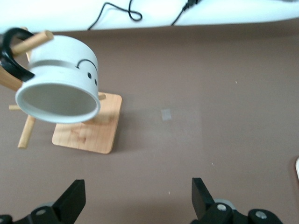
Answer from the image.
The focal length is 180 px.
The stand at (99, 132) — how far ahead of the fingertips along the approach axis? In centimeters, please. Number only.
30.8

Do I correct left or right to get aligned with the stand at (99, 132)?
left

